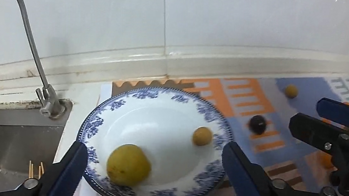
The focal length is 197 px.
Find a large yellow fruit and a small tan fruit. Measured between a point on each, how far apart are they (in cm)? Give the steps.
Large yellow fruit: at (128, 169), depth ≈ 19.2 cm
Small tan fruit: at (201, 135), depth ≈ 25.3 cm
Offset across the image ≈ 9.3 cm
Depth offset = 25.3 - 19.2 = 6.1 cm
Distance = sqrt(offset across the image^2 + depth offset^2) = sqrt(9.3^2 + 6.1^2) = 11.1 cm
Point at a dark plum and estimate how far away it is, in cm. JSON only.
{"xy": [257, 123], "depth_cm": 26.5}
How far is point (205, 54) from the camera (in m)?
0.397
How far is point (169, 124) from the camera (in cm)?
29.5
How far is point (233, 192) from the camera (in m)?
0.202
